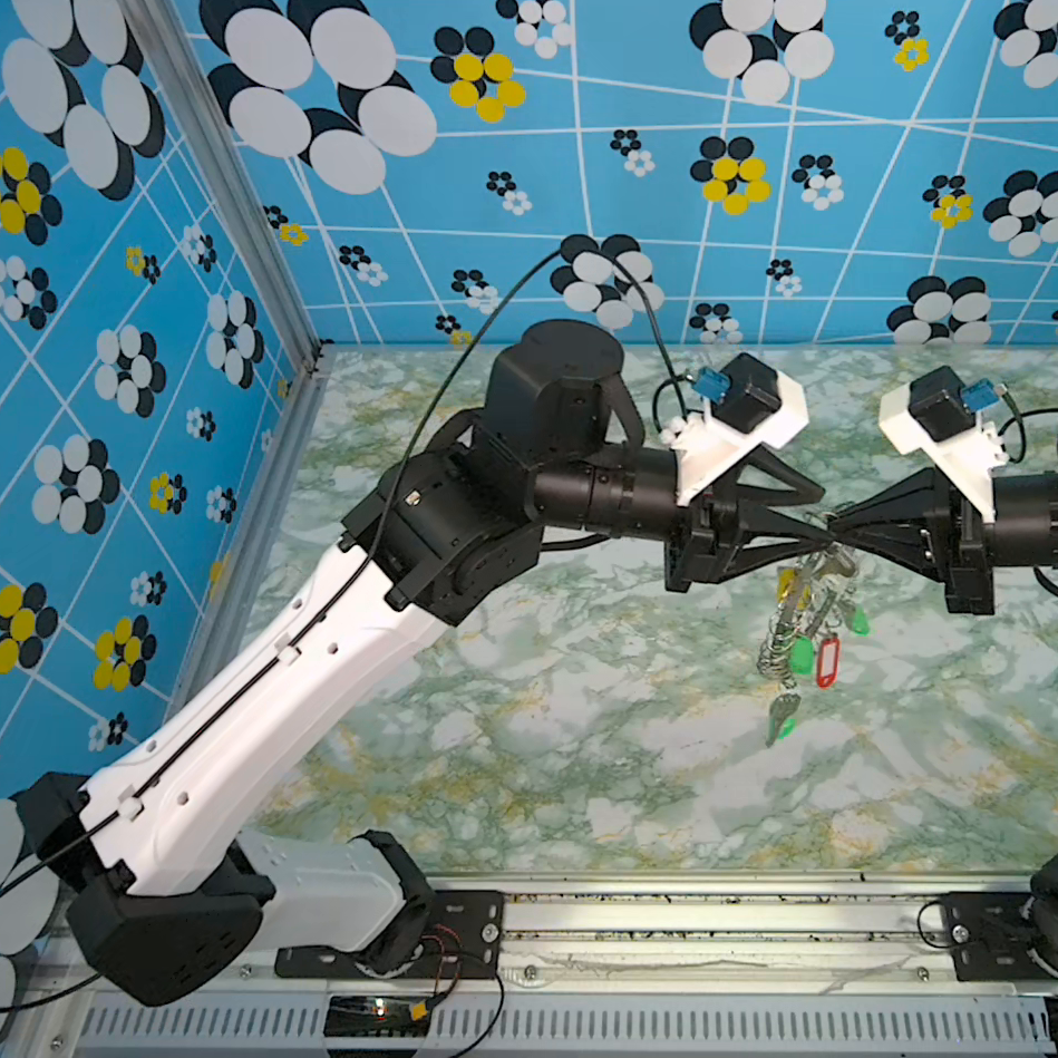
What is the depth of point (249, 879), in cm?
46.5
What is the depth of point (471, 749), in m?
0.861
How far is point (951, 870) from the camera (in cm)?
78.6
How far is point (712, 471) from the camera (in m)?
0.464
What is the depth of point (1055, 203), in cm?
107.2
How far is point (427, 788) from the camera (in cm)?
83.7
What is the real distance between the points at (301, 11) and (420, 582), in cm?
75.3
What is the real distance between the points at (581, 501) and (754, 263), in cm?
75.2
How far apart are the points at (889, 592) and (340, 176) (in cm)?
85.0
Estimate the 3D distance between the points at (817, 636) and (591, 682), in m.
0.333
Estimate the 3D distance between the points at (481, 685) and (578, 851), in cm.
20.4
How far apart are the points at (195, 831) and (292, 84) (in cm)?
82.9
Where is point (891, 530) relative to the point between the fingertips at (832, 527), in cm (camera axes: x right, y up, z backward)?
3.9, -0.1, 0.5
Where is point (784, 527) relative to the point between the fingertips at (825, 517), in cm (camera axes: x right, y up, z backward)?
-3.3, -0.1, 4.1
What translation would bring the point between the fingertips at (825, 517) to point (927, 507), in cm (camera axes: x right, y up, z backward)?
5.6, 0.9, 2.8
